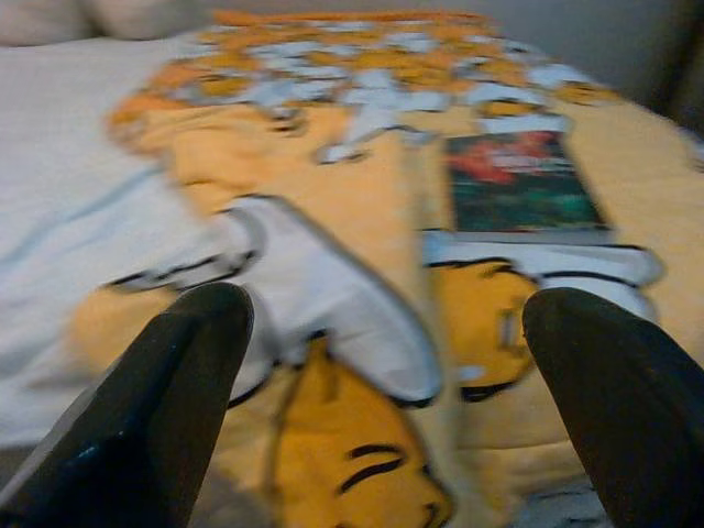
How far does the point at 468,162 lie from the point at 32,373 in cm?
46.5

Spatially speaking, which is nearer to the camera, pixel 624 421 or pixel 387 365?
pixel 624 421

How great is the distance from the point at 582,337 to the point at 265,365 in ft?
0.866

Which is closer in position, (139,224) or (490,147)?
(139,224)

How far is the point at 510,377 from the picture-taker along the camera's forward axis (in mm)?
342

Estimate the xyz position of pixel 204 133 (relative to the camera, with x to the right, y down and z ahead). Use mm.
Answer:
(-192, -159, 546)

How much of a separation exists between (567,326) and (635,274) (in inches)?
13.75

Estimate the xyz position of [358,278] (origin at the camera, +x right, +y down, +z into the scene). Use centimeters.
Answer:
(-0.1, 1.2, 31.5)

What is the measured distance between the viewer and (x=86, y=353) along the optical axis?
0.333 meters

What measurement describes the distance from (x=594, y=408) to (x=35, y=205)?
0.572 meters

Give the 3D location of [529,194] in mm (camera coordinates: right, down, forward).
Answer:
(174, -70, 455)

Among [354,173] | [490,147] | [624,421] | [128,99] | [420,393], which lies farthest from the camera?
[128,99]

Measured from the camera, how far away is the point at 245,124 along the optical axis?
1.871ft

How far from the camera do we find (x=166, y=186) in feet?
1.631

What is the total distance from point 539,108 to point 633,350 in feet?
2.228

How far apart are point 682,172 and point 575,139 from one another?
12.3 cm

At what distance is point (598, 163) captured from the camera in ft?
1.674

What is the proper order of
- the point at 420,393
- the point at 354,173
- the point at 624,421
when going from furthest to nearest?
the point at 354,173, the point at 420,393, the point at 624,421

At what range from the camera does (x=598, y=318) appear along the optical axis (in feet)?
0.264

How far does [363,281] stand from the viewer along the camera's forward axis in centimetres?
31.4

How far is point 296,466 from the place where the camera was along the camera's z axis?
11.82 inches

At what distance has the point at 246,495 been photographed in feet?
1.017
